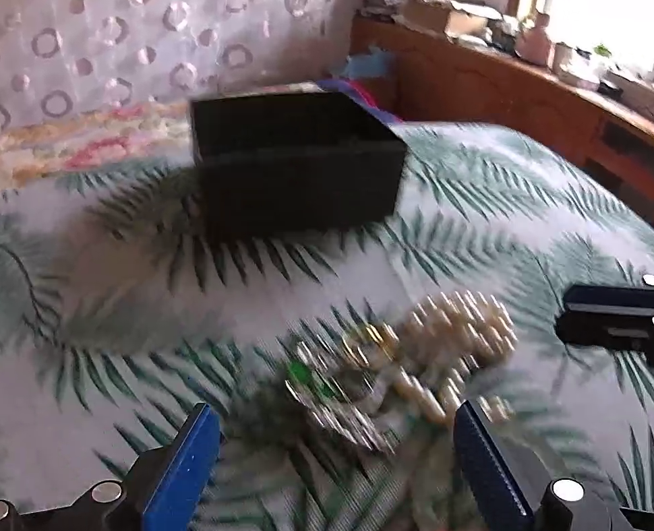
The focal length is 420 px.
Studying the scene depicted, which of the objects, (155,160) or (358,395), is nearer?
(358,395)

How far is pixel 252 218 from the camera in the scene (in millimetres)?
239

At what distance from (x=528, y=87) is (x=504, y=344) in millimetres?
1424

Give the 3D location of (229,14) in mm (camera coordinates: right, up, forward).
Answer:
(-482, 1249, 1744)

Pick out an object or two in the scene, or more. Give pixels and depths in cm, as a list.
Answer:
- cluttered wooden counter [508,73]: 133.0 cm

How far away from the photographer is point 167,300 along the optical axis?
8.15 inches

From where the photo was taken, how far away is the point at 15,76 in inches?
54.34

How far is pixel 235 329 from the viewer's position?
197 mm

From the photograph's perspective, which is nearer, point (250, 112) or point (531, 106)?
point (250, 112)

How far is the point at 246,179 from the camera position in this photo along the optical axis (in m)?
0.221

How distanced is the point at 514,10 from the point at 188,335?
6.939ft

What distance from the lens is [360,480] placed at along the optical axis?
14.2 centimetres

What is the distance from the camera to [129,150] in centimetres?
100.0

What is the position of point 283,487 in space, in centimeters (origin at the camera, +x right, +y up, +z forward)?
(-1.7, -8.2, 13.8)

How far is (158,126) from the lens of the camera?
44.78 inches

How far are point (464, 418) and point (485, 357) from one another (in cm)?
9.7

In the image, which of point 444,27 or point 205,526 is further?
point 444,27

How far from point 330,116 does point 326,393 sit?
245mm
